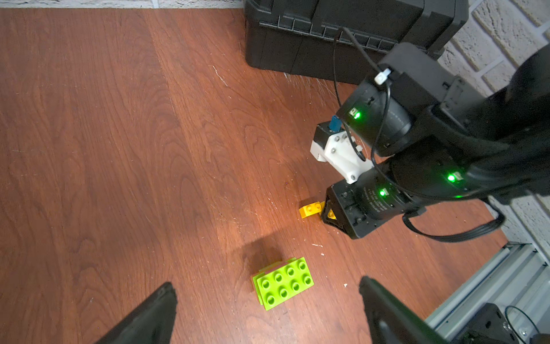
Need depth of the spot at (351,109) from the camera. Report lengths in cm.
The camera is 17.9 cm from the spot at (351,109).
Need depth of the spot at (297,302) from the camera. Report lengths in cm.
The camera is 28.5 cm from the spot at (297,302).
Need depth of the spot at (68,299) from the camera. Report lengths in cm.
The camera is 23.0 cm from the spot at (68,299).
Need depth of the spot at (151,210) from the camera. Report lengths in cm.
The camera is 28.1 cm from the spot at (151,210).
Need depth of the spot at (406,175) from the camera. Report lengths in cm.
The camera is 18.2 cm from the spot at (406,175).
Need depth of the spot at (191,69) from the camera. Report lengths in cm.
The camera is 37.8 cm from the spot at (191,69).
